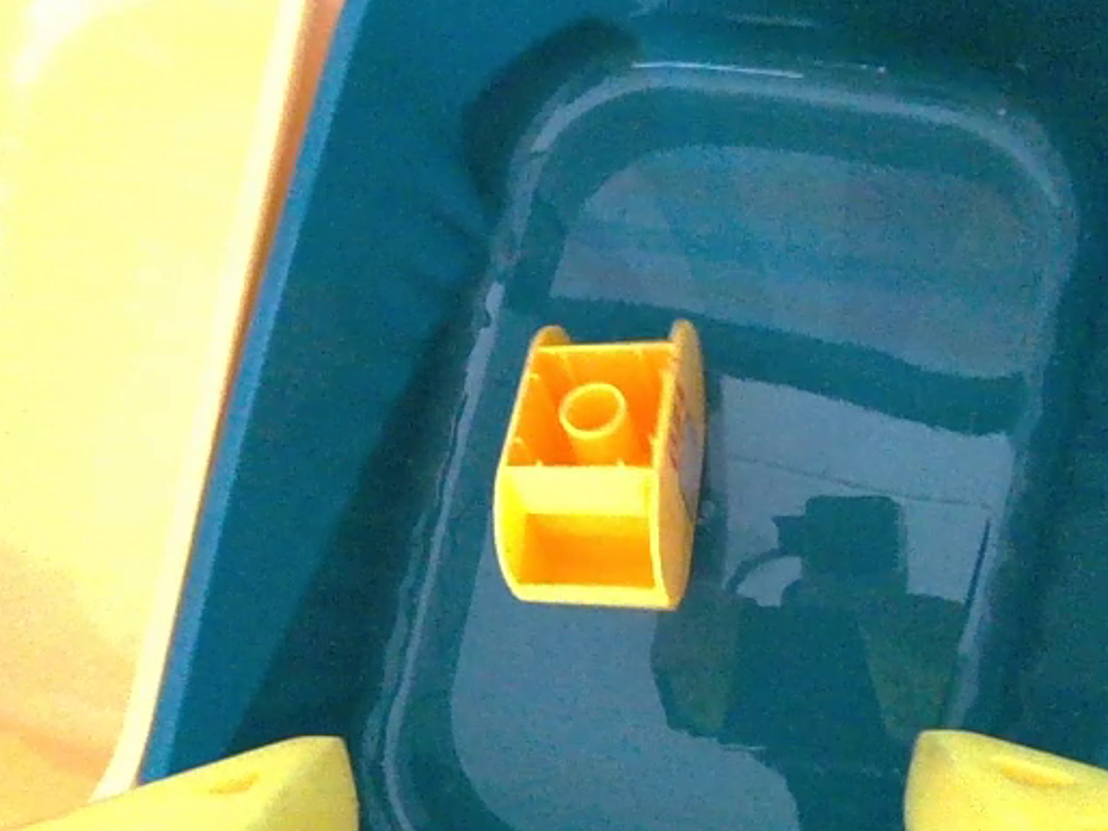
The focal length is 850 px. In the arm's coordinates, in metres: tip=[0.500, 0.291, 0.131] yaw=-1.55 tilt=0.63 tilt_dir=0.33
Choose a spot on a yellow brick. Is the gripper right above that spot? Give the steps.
Yellow brick: pixel (599, 469)
Spot straight below the gripper: (726, 670)
Error right in the picture: about -0.018 m
Error up in the picture: about 0.041 m
Picture right, in the arm's axes = (cos(yaw), sin(yaw)) = (cos(-1.55), sin(-1.55)) = (0.021, -1.000)
Picture up, in the arm's axes = (-sin(yaw), cos(yaw)) = (1.000, 0.021)
Move = error right * picture right + error up * picture up = -0.018 * (0.021, -1.000) + 0.041 * (1.000, 0.021) = (0.041, 0.019) m
Goal = tip + move = (0.500, 0.291) + (0.041, 0.019) = (0.541, 0.310) m
Length of the move = sqrt(0.041^2 + 0.019^2) = 0.045 m
Lined up (within 0.02 m)? 0.045 >= 0.02, so no
